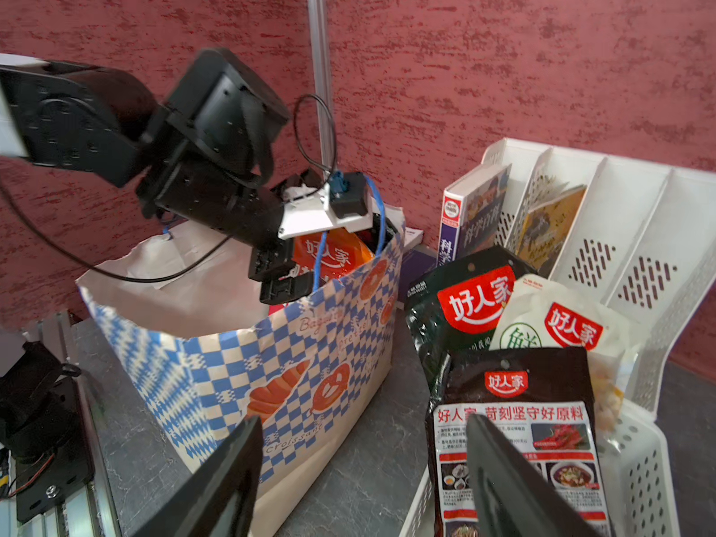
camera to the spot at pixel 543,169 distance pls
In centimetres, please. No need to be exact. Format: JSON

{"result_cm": 51}

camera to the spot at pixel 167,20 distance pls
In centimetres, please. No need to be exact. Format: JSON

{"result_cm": 57}

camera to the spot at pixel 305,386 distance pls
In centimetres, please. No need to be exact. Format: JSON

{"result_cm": 28}

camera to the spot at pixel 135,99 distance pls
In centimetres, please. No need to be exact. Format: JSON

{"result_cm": 23}

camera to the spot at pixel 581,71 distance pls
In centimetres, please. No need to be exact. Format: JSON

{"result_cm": 45}

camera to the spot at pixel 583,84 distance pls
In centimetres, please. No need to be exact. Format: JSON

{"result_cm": 45}

